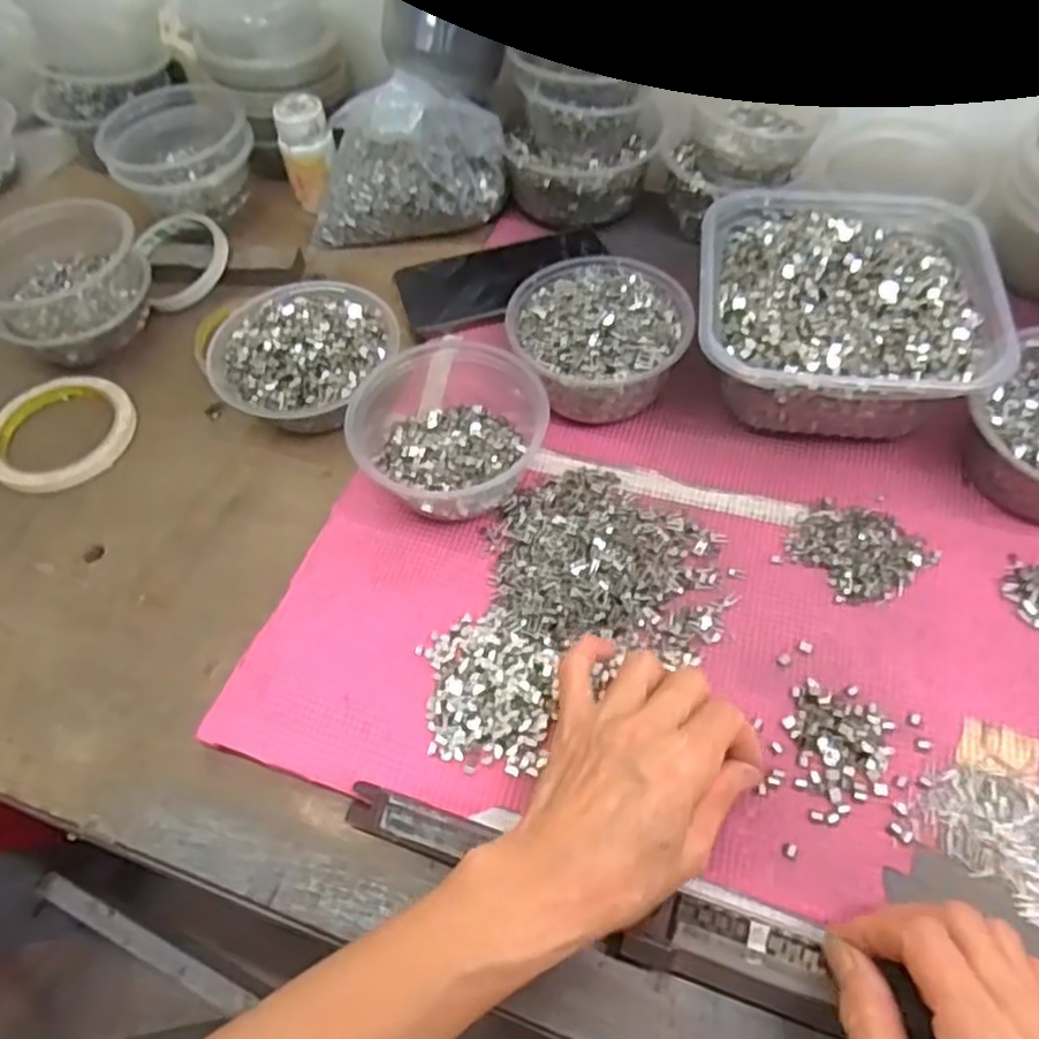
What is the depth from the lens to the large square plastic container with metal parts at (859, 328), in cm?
51.6
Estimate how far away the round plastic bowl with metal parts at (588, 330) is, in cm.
52.1
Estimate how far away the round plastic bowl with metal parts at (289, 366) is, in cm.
53.4
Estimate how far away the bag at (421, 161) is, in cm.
61.2
